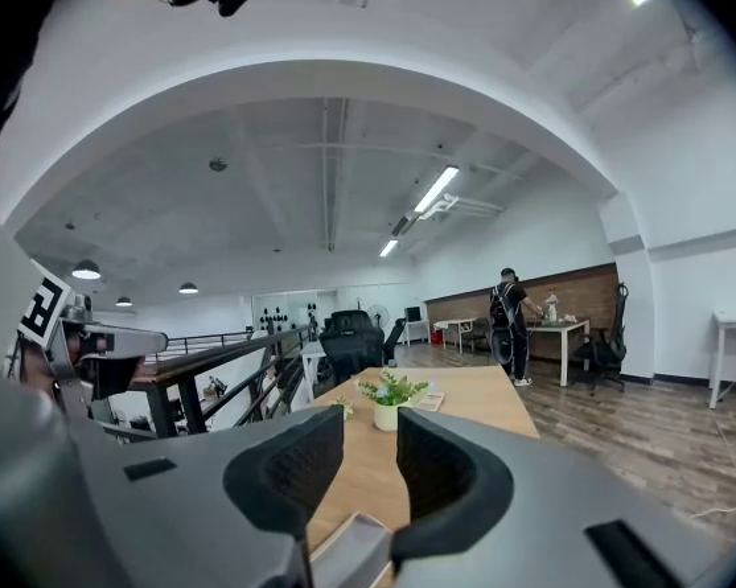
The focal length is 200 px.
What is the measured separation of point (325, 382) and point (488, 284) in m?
3.652

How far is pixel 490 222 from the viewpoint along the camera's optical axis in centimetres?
344.7

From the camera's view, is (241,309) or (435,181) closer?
(435,181)

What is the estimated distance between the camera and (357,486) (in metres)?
0.296

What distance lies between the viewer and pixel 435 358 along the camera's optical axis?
398.8cm

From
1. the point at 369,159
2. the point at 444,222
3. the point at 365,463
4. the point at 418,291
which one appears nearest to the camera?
the point at 365,463

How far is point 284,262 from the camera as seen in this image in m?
5.448

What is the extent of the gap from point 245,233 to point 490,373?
543.6 centimetres

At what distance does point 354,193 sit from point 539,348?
13.808 feet

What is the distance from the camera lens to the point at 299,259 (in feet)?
18.162

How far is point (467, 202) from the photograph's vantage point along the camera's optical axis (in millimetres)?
2928

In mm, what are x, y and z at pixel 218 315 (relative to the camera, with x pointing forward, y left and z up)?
(5134, 4429, -564)

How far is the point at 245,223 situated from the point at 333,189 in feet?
7.327

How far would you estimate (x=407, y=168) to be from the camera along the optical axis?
2934 millimetres

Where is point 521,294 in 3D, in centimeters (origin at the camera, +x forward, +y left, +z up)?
(211.6, -190.5, 2.6)

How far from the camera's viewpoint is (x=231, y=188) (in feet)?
9.225

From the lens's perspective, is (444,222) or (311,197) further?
(444,222)

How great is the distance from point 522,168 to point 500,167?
362 millimetres

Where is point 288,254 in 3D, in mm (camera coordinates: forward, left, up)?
(5482, 2259, 1147)

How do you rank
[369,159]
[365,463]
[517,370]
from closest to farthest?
1. [365,463]
2. [517,370]
3. [369,159]

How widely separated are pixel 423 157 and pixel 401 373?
10.076 ft

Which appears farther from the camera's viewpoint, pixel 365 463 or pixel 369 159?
pixel 369 159

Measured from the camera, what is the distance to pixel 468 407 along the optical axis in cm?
55.5
